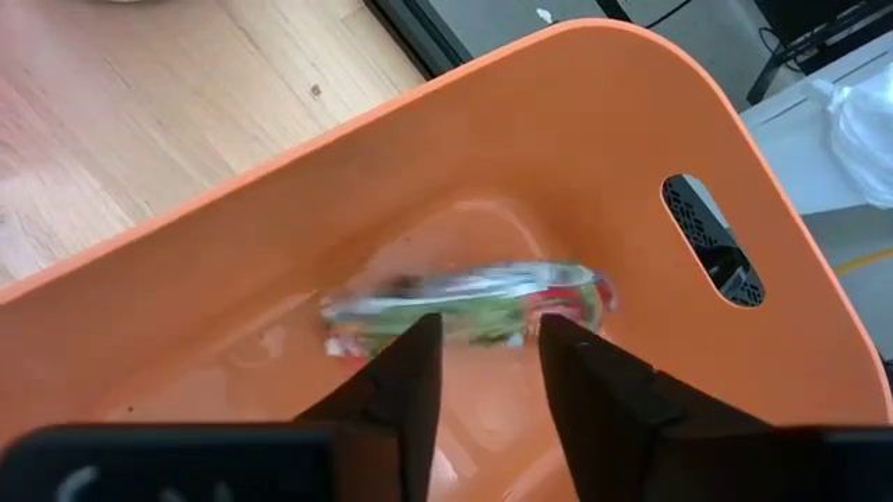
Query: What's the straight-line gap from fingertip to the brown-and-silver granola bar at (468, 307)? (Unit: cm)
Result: 10.1 centimetres
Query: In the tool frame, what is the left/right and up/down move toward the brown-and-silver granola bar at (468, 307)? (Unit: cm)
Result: 0.2 centimetres left, 4.2 centimetres down
